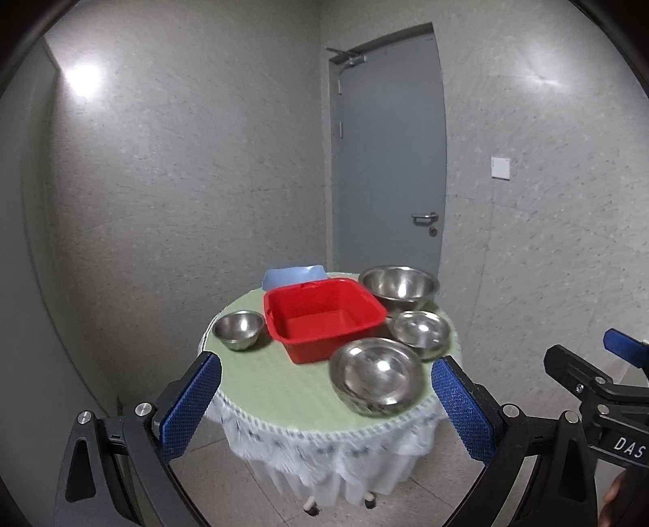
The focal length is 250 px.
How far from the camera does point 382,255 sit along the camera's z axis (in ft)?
5.362

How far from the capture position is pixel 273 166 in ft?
5.215

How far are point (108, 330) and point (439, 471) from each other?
7.191ft

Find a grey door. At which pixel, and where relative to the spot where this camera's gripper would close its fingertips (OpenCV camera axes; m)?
(385, 162), offset (0.380, -0.711, 1.281)

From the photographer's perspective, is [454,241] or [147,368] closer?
[454,241]

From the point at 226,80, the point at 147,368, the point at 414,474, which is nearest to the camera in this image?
the point at 414,474

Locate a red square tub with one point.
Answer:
(320, 315)

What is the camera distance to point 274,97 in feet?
4.594

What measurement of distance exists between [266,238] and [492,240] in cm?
138.7

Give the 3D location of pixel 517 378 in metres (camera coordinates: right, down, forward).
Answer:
(0.833, 0.445, 0.790)

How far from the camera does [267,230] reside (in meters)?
1.724

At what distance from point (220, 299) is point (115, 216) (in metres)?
0.935

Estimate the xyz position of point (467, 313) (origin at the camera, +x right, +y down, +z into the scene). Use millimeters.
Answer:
(673, 184, 1043)

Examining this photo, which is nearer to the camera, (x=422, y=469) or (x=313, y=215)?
(x=422, y=469)

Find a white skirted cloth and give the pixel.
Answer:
(325, 461)

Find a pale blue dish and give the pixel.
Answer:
(294,276)

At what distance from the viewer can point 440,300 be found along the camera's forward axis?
119.1 cm

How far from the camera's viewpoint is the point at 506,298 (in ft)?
2.760

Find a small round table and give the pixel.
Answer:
[259, 388]

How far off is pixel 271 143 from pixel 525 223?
151.4 centimetres

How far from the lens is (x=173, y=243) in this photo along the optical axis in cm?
142.9

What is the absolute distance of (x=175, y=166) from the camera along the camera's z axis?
1273 mm
